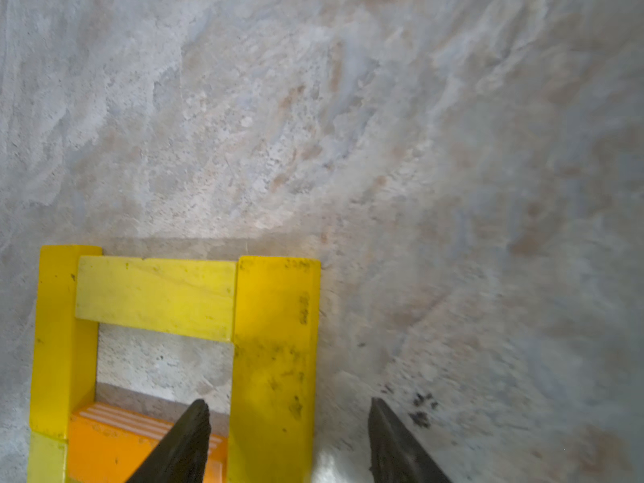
**In this picture, how far from the camera is the yellow block at [274, 347] in mm?**
98

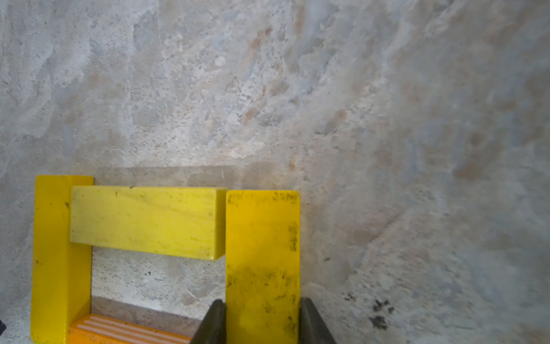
**In this picture, how far from the camera is the yellow bar at [263, 237] in mm?**
86

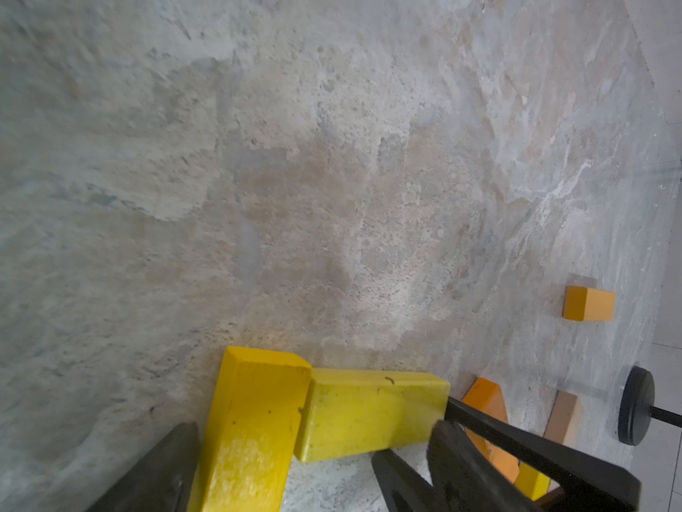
**In this picture, how far from the camera is the deep-yellow bar at [247, 426] in mm?**
83

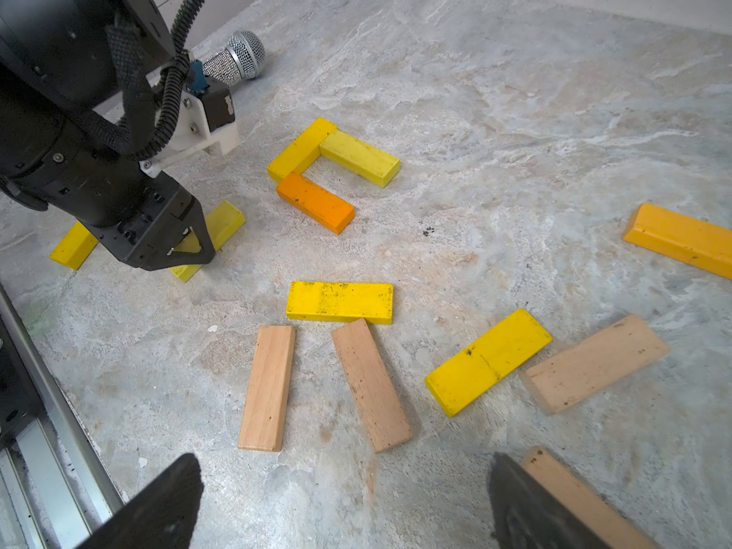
**In this picture, how far from the camera is the yellow block at [340, 302] in mm?**
260

